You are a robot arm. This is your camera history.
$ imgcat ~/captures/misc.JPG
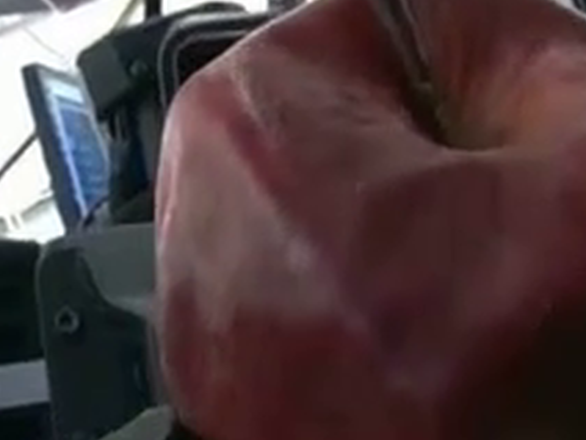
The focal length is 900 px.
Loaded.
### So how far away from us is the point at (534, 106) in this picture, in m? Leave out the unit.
0.093

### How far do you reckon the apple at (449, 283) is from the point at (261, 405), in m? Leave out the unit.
0.023

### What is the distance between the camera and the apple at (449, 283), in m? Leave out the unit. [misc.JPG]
0.080

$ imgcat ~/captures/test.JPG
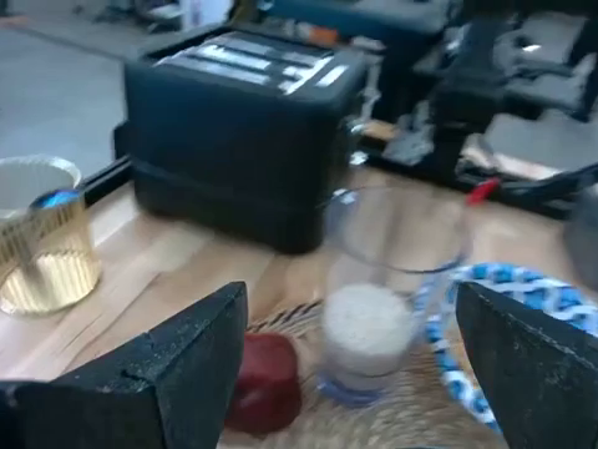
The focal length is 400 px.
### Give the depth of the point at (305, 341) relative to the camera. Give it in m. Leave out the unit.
0.340

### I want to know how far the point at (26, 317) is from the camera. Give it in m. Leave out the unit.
0.335

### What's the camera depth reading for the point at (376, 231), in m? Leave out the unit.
0.277

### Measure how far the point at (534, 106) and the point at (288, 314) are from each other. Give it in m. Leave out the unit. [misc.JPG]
0.034

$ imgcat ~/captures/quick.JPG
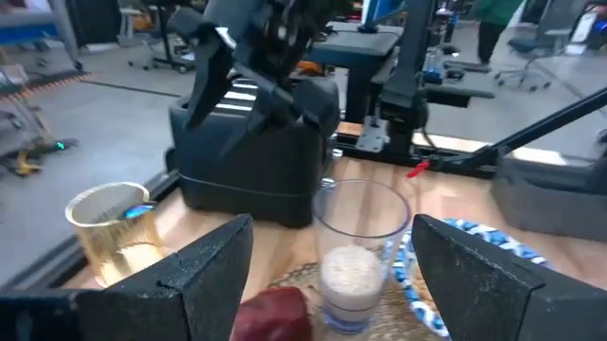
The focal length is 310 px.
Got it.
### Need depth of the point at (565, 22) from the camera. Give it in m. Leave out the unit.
4.175

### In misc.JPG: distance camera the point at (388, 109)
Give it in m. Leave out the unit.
0.095

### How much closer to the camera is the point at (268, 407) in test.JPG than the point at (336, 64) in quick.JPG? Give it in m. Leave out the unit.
0.709

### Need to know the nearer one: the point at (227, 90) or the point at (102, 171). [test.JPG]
point at (227, 90)

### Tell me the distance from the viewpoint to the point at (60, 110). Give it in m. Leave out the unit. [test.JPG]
2.478

